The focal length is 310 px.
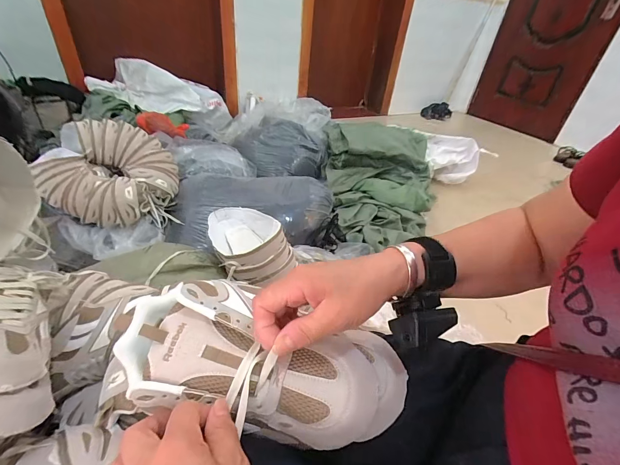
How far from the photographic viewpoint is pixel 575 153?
6.952 feet

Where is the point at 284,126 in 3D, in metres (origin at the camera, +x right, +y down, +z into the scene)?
(-0.118, -0.499, 1.445)

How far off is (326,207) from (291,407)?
867 millimetres

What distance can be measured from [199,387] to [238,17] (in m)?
1.698

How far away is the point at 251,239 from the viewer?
2.522ft

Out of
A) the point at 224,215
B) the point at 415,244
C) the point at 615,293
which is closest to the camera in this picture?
the point at 615,293

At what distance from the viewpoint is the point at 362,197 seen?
134.6 centimetres

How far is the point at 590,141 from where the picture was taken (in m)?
2.146

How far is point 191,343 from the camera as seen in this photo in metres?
0.274

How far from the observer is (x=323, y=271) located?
0.819 ft

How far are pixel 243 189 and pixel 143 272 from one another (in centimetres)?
48.2

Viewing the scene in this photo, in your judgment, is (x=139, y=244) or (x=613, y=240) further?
(x=139, y=244)

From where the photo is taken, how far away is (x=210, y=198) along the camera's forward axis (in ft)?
3.291

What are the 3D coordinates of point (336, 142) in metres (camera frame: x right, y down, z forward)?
(0.127, -0.433, 1.476)

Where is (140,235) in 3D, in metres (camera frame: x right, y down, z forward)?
(-0.500, 0.010, 0.905)

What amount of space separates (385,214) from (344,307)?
3.385 feet

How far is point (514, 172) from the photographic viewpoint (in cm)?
191.4

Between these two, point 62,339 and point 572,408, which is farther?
point 62,339

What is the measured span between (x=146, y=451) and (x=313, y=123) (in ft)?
4.829

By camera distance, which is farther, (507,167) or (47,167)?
(507,167)

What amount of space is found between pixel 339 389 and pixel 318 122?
4.733 ft

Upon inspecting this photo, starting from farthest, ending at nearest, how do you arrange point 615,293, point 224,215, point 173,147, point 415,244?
point 173,147, point 224,215, point 415,244, point 615,293

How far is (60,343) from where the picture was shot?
447 mm
